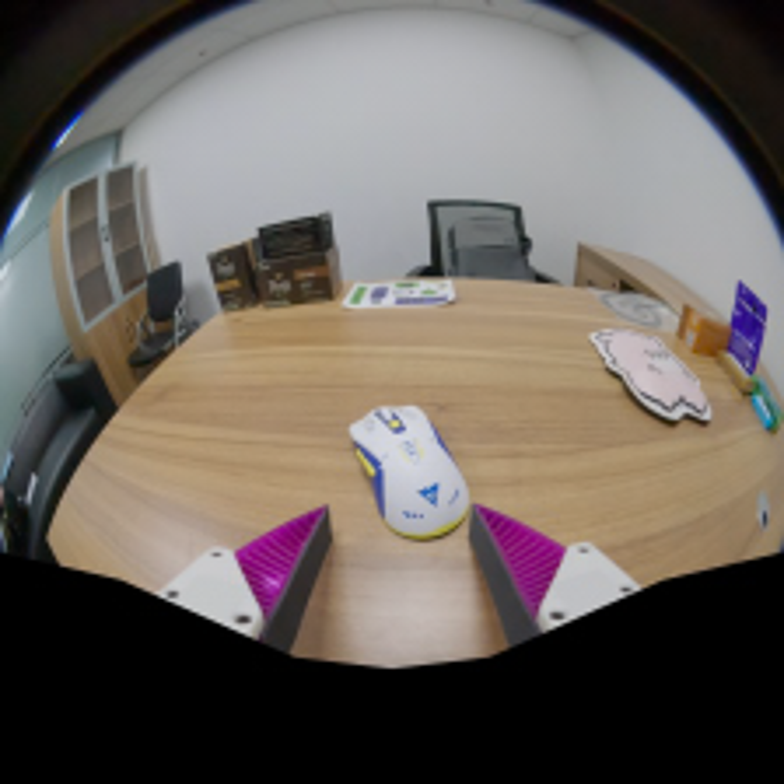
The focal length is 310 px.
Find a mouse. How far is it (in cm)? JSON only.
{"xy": [421, 491], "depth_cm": 19.1}
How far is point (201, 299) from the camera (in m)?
1.912
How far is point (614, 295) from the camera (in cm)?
53.3
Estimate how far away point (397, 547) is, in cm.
18.5
